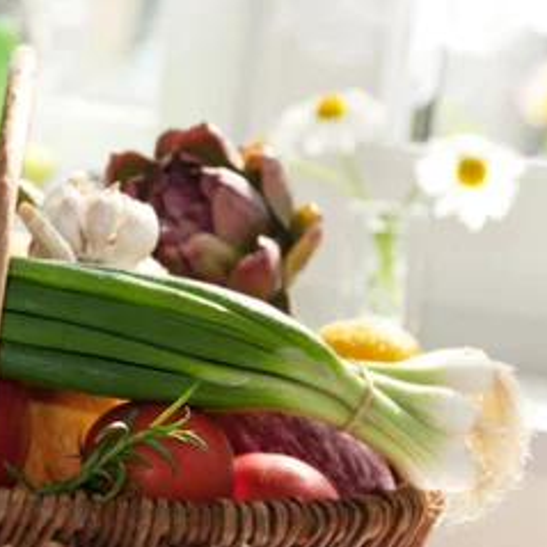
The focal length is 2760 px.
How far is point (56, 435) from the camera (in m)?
1.14
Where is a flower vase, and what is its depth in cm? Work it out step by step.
Location: (385, 259)
Edge pixels: (383, 202), (387, 319)
Size in the image = √((387 − 383)² + (319 − 202)²) = 117 px
Physical size ≈ 7.0 cm
Distance from the camera = focal length × physical size ÷ size in the image = 2760 × 7.0 ÷ 117 = 165.1 cm
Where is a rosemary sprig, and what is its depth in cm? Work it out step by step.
Location: (122, 454)
Edge pixels: (40, 495), (191, 415)
Size in the image = √((191 − 40)² + (495 − 415)²) = 171 px
Physical size ≈ 6.6 cm
Distance from the camera = focal length × physical size ÷ size in the image = 2760 × 6.6 ÷ 171 = 106.5 cm
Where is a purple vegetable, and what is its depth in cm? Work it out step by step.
Location: (312, 449)
Edge pixels: (213, 415), (394, 479)
Size in the image = √((394 − 213)² + (479 − 415)²) = 192 px
Physical size ≈ 8.2 cm
Distance from the camera = focal length × physical size ÷ size in the image = 2760 × 8.2 ÷ 192 = 117.9 cm
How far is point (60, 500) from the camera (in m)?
1.05
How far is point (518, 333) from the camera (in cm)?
175.0
